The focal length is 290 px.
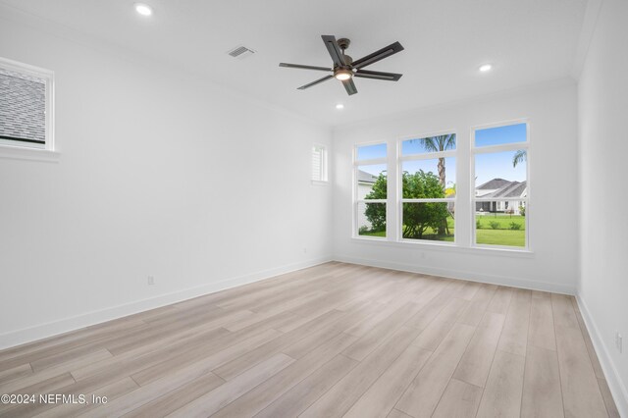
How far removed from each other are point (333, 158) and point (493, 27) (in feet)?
13.2

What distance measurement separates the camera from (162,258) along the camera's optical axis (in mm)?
3666

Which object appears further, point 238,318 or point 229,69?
point 229,69

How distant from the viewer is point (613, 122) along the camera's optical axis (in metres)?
2.13

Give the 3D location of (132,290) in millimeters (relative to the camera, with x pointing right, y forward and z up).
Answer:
(-2131, 3400, -964)

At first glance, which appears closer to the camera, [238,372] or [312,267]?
[238,372]

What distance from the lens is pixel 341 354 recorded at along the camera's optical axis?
96.3 inches

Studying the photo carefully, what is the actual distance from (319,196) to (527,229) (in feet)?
12.1

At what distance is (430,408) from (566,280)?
12.1ft

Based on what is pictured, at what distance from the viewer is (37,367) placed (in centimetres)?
227

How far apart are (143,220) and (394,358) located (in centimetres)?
315

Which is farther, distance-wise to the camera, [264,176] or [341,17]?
[264,176]

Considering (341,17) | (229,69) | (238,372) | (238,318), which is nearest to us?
(238,372)

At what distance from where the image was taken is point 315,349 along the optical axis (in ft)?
8.30

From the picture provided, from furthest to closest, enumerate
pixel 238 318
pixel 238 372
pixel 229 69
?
pixel 229 69 > pixel 238 318 > pixel 238 372

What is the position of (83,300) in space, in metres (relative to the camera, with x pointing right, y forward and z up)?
(-2.41, 3.03, -0.96)

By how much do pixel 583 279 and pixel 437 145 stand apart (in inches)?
115

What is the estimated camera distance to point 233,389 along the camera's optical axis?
1982 millimetres

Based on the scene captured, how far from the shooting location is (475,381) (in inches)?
81.7

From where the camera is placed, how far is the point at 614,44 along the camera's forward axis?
2.10 m

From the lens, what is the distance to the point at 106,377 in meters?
2.13

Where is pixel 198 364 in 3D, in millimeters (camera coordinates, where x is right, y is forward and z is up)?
(-917, 2297, -1236)

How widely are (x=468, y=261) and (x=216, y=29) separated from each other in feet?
16.2
